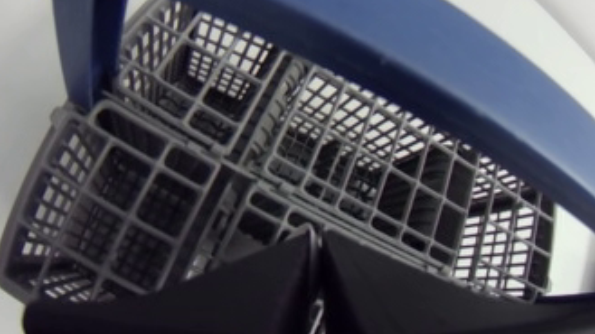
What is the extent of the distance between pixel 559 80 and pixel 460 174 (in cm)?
36.0

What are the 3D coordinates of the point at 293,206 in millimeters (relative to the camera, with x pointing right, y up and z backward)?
(-1, -13, -138)

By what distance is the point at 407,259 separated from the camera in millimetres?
150

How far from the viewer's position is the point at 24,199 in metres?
0.108

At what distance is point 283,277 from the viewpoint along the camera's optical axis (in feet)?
0.228

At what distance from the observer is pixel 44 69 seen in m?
0.227

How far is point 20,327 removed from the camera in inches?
7.50

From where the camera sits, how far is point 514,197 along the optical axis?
0.180m

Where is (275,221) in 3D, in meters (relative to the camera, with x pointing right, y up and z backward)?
(-0.007, -0.018, -0.134)

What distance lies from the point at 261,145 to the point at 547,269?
0.507 feet

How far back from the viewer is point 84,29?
74mm

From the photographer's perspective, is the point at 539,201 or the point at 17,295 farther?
the point at 539,201

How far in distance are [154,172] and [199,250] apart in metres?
0.028

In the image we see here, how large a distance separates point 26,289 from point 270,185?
89 millimetres

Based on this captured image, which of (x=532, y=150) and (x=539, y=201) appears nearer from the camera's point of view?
(x=532, y=150)

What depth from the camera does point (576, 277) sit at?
35.4 cm

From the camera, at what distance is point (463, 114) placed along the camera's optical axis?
5.0 centimetres

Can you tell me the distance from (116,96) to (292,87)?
0.217 ft

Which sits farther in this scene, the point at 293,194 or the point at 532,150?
the point at 293,194

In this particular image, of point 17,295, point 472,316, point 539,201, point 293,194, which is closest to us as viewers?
point 472,316

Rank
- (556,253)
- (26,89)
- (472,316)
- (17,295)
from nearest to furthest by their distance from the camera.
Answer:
(472,316) < (17,295) < (26,89) < (556,253)

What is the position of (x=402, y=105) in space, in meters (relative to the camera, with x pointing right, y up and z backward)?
(0.014, 0.008, -0.054)

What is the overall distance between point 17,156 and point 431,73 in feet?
0.824
